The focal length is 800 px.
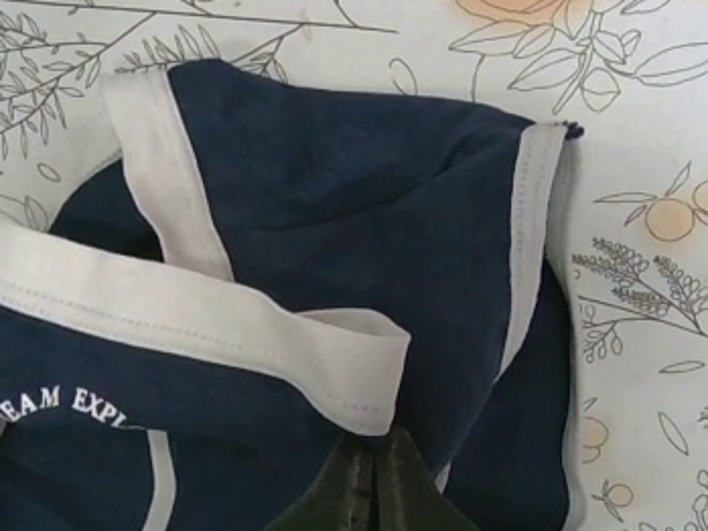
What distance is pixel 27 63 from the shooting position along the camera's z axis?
227 mm

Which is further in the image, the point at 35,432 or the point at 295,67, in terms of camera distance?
the point at 35,432

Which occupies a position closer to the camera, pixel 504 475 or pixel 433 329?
pixel 433 329

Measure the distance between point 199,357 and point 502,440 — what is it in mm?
93

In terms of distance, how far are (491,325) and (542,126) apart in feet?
0.144

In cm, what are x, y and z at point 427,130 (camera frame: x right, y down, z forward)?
(1.7, -3.0, 18.4)

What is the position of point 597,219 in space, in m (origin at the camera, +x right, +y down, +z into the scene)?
(0.061, -0.011, 0.199)

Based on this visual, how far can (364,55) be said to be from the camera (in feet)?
0.672

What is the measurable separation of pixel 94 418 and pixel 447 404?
6.7cm

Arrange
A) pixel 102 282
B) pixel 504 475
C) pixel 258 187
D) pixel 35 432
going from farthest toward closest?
pixel 35 432, pixel 504 475, pixel 258 187, pixel 102 282

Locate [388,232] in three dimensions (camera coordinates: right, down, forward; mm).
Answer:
(8, -7, 173)

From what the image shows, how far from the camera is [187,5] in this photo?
8.39 inches

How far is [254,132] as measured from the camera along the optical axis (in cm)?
18.9

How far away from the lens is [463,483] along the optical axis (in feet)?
0.673

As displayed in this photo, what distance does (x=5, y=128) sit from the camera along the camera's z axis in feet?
0.763

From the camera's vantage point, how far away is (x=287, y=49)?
0.686 feet

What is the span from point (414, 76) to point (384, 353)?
3.68 inches

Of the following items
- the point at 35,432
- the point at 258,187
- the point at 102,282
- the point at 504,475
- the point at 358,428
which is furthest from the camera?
the point at 35,432

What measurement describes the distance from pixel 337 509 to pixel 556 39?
0.446ft

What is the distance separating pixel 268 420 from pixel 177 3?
0.401ft

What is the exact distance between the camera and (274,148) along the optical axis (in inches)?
7.39

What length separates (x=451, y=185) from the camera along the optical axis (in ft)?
0.556
